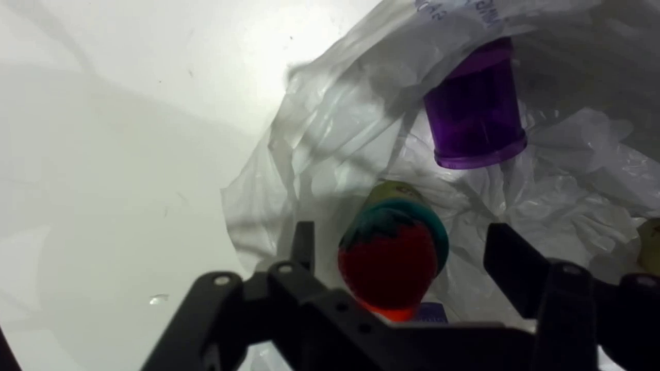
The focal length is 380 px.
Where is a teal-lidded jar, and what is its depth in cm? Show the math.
Position in the image: (412, 206)
Edges: (351, 222), (436, 276)
Size in the image = √((436 − 351)² + (276 − 222)²) = 101 px
Actual size ≈ 4.6 cm
Distance = focal length × actual size / size in the image = 380 × 4.6 / 101 = 17.3 cm
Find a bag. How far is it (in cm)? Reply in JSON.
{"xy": [341, 128], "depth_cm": 16.7}
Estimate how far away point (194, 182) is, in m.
0.251
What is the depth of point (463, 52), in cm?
14.4
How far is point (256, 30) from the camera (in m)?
0.218
